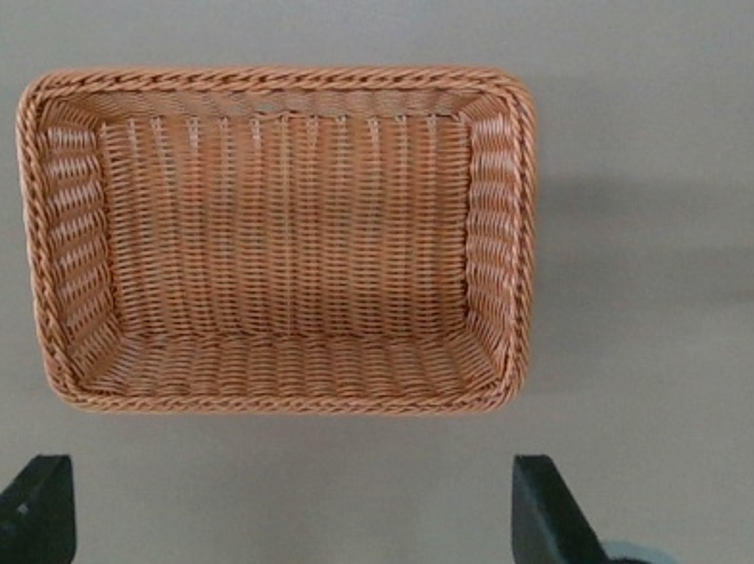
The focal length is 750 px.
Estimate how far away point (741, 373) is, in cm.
57.9
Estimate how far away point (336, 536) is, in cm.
61.4
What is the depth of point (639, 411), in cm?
58.7
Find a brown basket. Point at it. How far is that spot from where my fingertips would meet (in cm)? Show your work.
Where the fingertips would meet: pixel (295, 471), depth ≈ 16.4 cm
Brown basket: pixel (261, 238), depth ≈ 55.8 cm
Forward = object depth − fingertip depth = 55.8 − 16.4 = 39.4 cm
Right of the fingertips ≈ -4.9 cm
Down from the fingertips ≈ -2.6 cm
Straight-line distance = √(forward² + right² + down²) = √(39.4² + (-4.9)² + (-2.6)²) = 39.8 cm
